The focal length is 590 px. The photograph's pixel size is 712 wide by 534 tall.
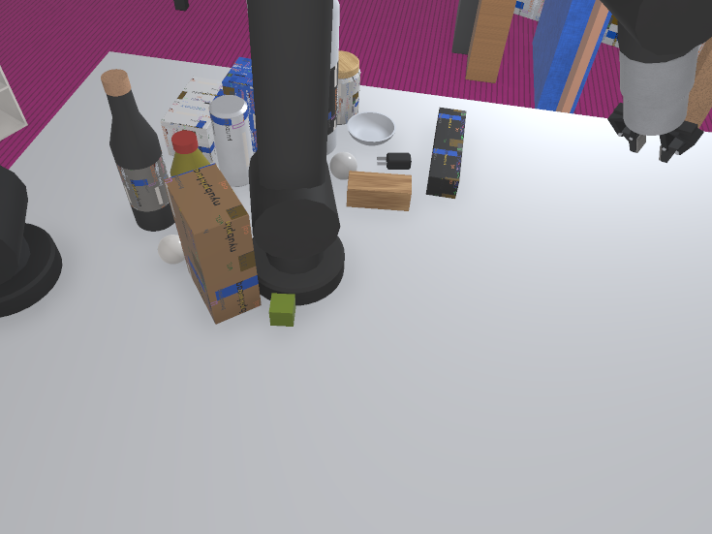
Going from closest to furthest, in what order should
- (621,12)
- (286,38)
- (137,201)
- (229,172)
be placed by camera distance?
1. (286,38)
2. (621,12)
3. (137,201)
4. (229,172)

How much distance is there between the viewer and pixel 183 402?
66.7 centimetres

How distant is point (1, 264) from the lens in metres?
0.68

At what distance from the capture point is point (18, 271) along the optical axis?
2.401 ft

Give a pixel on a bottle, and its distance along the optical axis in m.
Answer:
(137, 155), 0.728 m

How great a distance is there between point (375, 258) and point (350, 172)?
0.480 feet

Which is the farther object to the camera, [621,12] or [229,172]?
[229,172]

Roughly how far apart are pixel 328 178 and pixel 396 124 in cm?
37.1

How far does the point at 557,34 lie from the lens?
2277 mm

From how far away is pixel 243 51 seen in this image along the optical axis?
8.898ft

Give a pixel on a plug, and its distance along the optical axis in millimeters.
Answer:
[396,161], 923 millimeters

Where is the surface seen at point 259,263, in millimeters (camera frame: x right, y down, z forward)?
(-125, -5, 757)

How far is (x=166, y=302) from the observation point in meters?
0.75

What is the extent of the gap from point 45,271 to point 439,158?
1.884ft

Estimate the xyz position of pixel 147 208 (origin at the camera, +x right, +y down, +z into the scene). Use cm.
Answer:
(-28.5, -8.0, 79.7)

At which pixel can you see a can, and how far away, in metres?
[232, 138], 0.821 metres

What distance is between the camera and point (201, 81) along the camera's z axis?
95.6cm

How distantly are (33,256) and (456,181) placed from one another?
0.59m

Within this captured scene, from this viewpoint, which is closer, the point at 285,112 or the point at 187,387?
the point at 285,112

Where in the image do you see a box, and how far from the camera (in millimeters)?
(215, 240), 630 millimeters

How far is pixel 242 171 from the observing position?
2.860 feet
